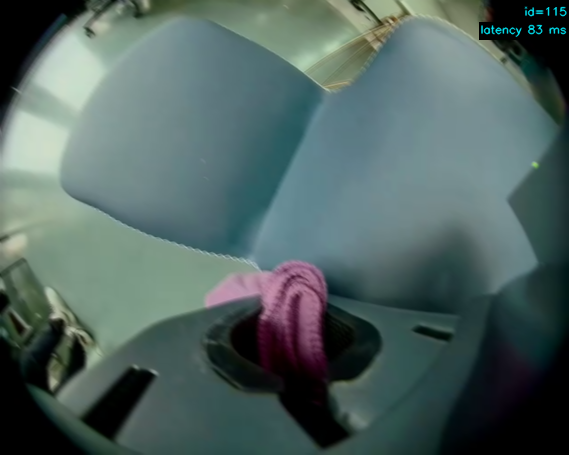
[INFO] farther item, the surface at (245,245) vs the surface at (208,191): surface at (245,245)
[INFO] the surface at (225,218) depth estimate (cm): 18
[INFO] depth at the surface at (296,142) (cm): 20
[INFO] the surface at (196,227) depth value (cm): 17
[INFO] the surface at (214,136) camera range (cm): 15
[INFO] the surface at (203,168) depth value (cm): 15
